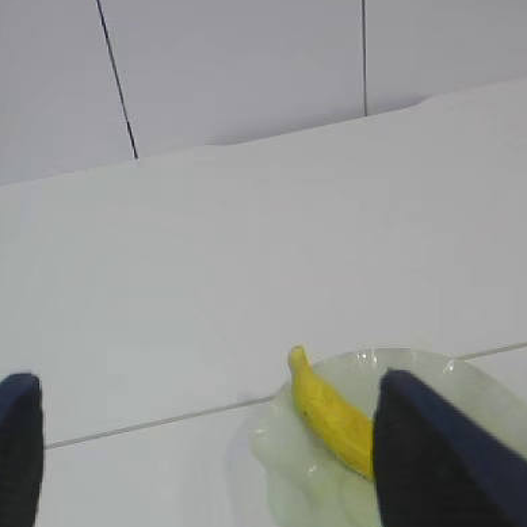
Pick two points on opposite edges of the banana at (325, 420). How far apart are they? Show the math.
Actual size ~ 3.8 cm
Edge pixels: (313, 432), (346, 400)
Size in the image = sqrt((346 - 313)**2 + (432 - 400)**2) = 46 px
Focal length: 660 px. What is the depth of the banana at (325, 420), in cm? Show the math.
Distance = focal length * actual size / size in the image = 660 * 3.8 / 46 = 54.5 cm
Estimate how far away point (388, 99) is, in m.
1.137
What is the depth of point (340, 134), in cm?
109.2
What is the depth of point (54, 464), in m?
0.619
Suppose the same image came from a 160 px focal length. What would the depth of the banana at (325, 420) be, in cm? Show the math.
Distance = focal length * actual size / size in the image = 160 * 3.8 / 46 = 13.2 cm
